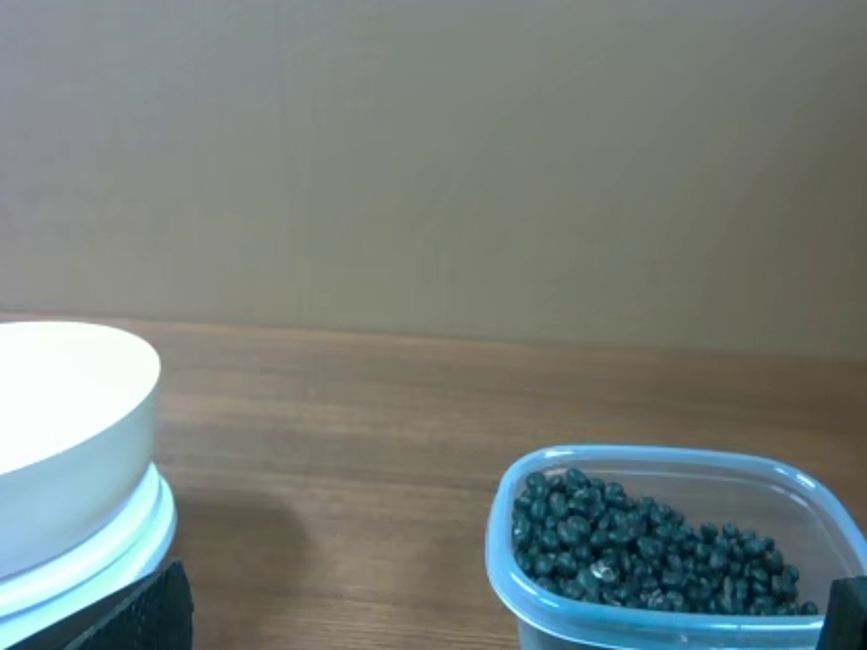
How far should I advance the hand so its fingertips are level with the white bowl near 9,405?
25.1 cm
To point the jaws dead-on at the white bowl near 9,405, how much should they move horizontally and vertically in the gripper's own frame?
left: 28.4 cm, down: 10.4 cm
